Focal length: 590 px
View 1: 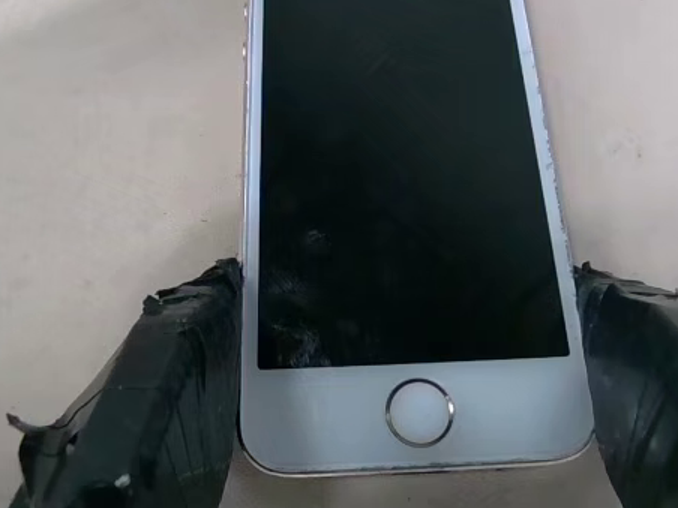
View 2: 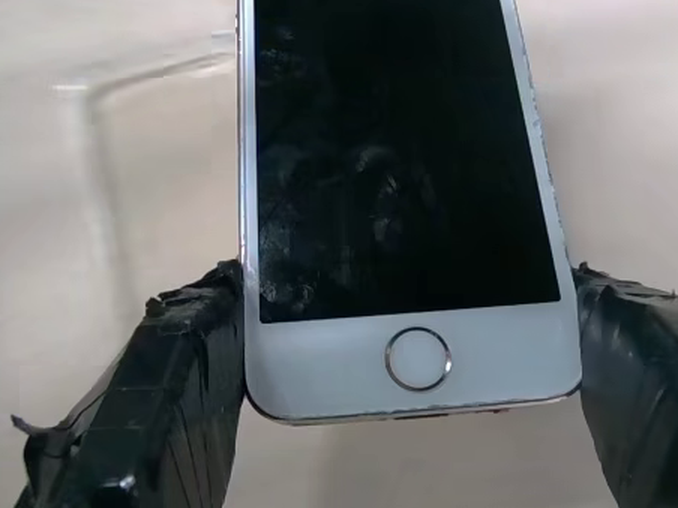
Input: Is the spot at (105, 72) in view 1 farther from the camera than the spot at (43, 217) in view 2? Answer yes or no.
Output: No
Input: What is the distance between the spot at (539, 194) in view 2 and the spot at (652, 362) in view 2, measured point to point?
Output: ~4 cm
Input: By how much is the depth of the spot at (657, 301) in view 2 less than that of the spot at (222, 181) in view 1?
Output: 3 cm
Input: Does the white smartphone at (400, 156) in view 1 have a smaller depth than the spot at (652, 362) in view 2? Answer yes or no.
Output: No
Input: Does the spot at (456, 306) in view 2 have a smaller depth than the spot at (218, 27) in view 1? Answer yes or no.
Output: Yes
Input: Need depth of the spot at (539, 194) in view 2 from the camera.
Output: ~10 cm
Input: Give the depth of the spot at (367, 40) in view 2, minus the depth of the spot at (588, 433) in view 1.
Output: 2 cm
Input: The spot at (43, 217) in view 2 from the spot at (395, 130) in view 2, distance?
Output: ~12 cm
